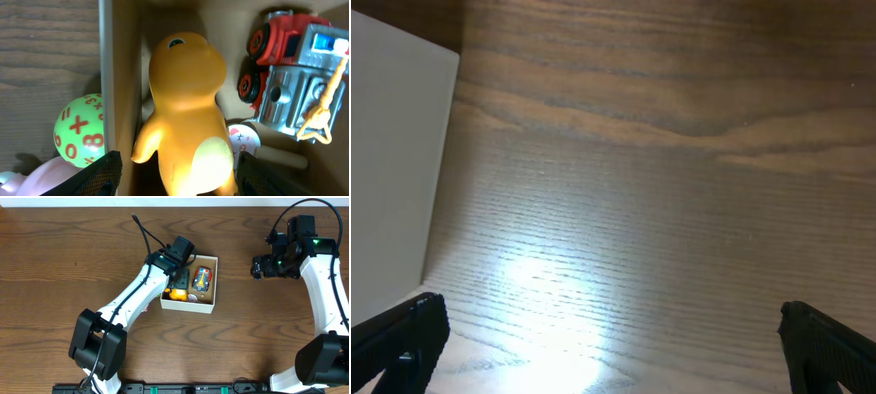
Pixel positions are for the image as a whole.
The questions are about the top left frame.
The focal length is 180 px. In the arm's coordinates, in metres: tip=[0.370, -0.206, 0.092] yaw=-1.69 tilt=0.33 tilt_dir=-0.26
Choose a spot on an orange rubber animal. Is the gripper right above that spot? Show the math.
Orange rubber animal: pixel (188, 103)
Spot straight below the gripper: (172, 141)
Gap right in the image ≈ 0.011 m
Gap up in the image ≈ 0.025 m
Image right, in the arm's axes = (cos(yaw), sin(yaw)) = (cos(-1.69), sin(-1.69)) = (-0.119, -0.993)
Image up, in the arm's axes = (-sin(yaw), cos(yaw)) = (0.993, -0.119)
Move = gap right * image right + gap up * image up = 0.011 * (-0.119, -0.993) + 0.025 * (0.993, -0.119) = (0.024, -0.014) m
Target = tip + move = (0.370, -0.206) + (0.024, -0.014) = (0.394, -0.220) m
Distance to move = sqrt(0.024^2 + (-0.014)^2) = 0.028 m
Lined up (within 0.02 m)? 0.028 >= 0.02, so no
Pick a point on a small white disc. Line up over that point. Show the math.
Small white disc: pixel (243, 138)
Spot straight below the gripper: (172, 141)
Gap right in the image ≈ 0.082 m
Gap up in the image ≈ -0.024 m
Image right, in the arm's axes = (cos(yaw), sin(yaw)) = (cos(-1.69), sin(-1.69)) = (-0.119, -0.993)
Image up, in the arm's axes = (-sin(yaw), cos(yaw)) = (0.993, -0.119)
Move = gap right * image right + gap up * image up = 0.082 * (-0.119, -0.993) + (-0.024) * (0.993, -0.119) = (-0.034, -0.079) m
Target = tip + move = (0.370, -0.206) + (-0.034, -0.079) = (0.336, -0.285) m
Distance to move = sqrt((-0.034)^2 + (-0.079)^2) = 0.086 m
Lined up already (within 0.02 m)? 0.086 >= 0.02, so no
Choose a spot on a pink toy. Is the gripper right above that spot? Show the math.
Pink toy: pixel (49, 177)
Spot straight below the gripper: (172, 141)
Gap right in the image ≈ -0.112 m
Gap up in the image ≈ -0.049 m
Image right, in the arm's axes = (cos(yaw), sin(yaw)) = (cos(-1.69), sin(-1.69)) = (-0.119, -0.993)
Image up, in the arm's axes = (-sin(yaw), cos(yaw)) = (0.993, -0.119)
Move = gap right * image right + gap up * image up = -0.112 * (-0.119, -0.993) + (-0.049) * (0.993, -0.119) = (-0.035, 0.117) m
Target = tip + move = (0.370, -0.206) + (-0.035, 0.117) = (0.335, -0.089) m
Distance to move = sqrt((-0.035)^2 + 0.117^2) = 0.122 m
Lined up (within 0.02 m)? 0.122 >= 0.02, so no
